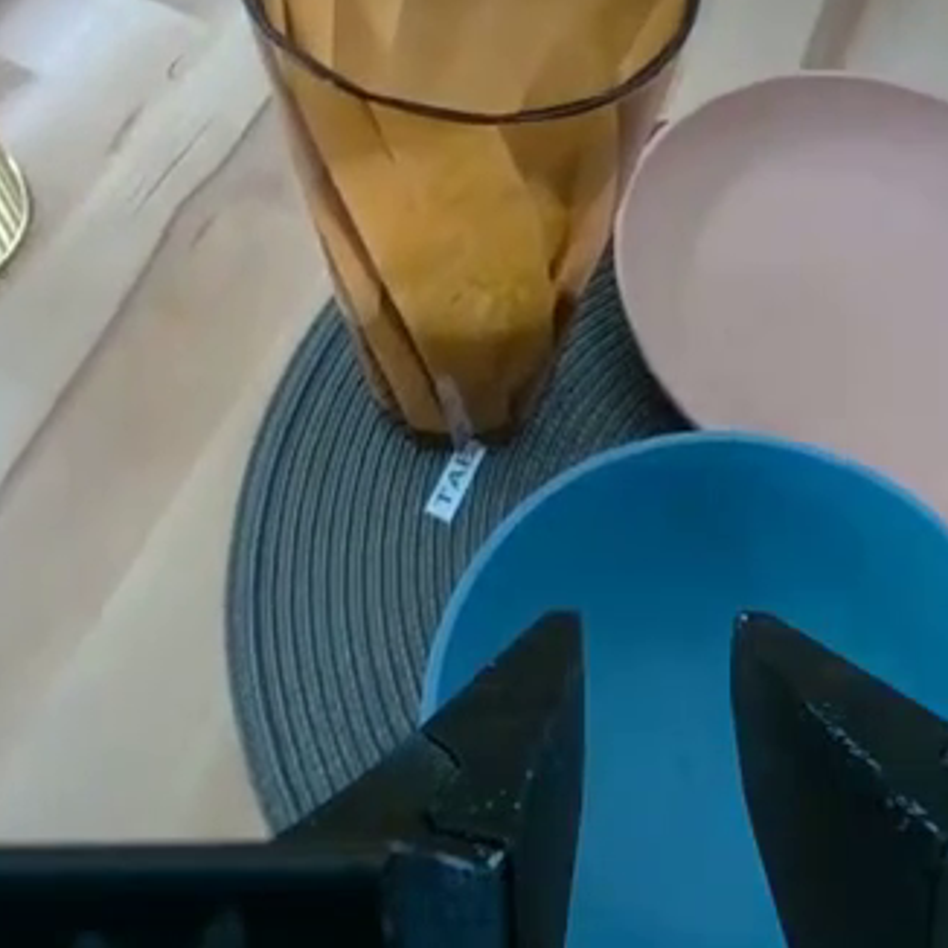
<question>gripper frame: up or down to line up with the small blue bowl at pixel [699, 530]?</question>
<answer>down</answer>
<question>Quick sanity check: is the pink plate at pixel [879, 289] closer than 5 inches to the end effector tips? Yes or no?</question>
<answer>no</answer>
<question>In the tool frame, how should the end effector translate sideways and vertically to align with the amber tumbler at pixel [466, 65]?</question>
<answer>left by 1.5 inches, then up by 2.9 inches</answer>
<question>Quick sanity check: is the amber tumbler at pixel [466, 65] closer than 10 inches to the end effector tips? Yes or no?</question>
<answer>yes</answer>
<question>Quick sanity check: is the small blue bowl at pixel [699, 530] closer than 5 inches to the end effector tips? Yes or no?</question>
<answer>no</answer>
